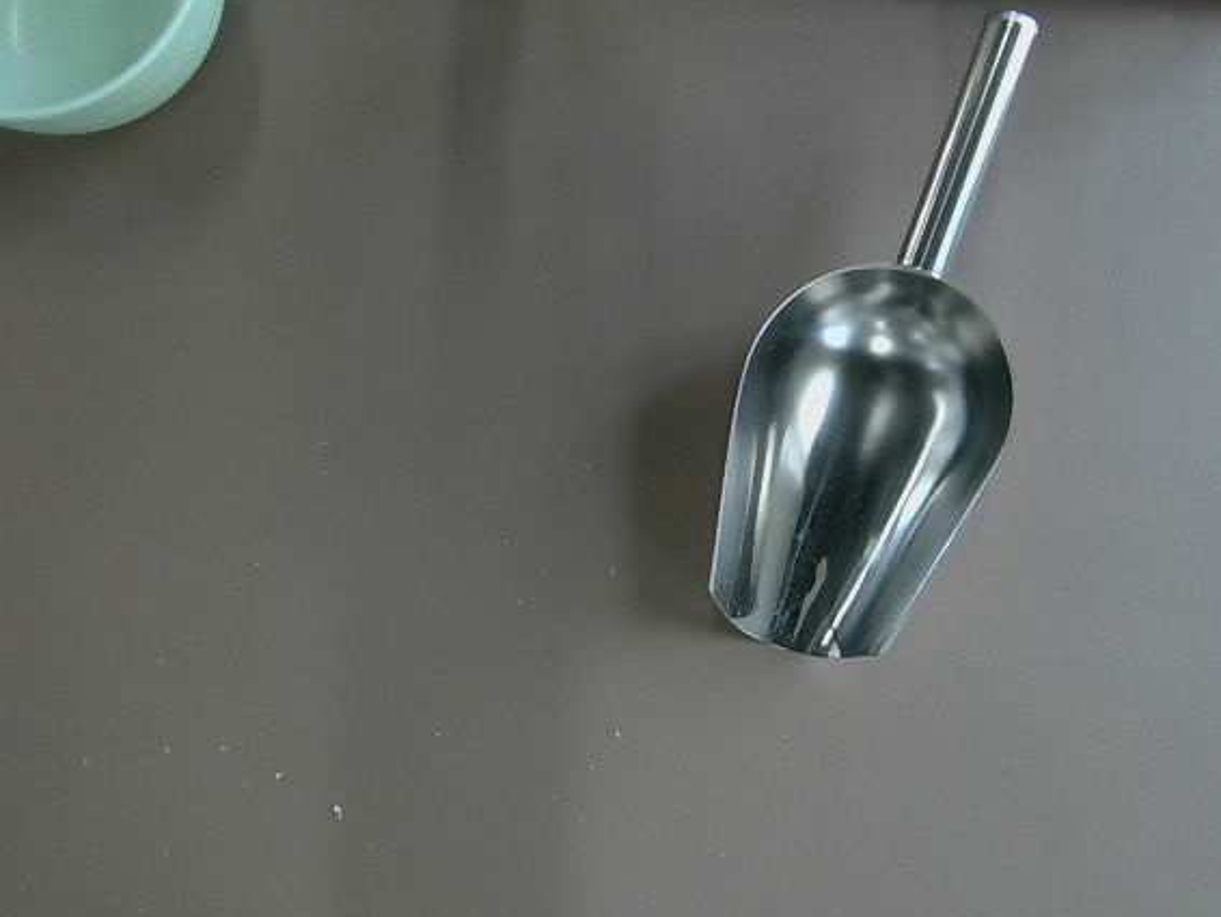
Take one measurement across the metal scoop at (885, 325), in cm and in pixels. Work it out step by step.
Physical size ~ 7.8 cm
Edge pixels: (794, 295), (1007, 366)
Size in the image = sqrt((1007 - 794)**2 + (366 - 295)**2) = 225 px
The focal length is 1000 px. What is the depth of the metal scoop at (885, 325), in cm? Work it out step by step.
Distance from the camera = focal length * physical size / size in the image = 1000 * 7.8 / 225 = 34.7 cm
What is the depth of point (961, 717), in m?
0.384
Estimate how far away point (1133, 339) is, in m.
0.390
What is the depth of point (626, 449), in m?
0.392
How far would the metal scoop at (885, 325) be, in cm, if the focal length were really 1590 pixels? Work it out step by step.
Distance from the camera = focal length * physical size / size in the image = 1590 * 7.8 / 225 = 55.1 cm
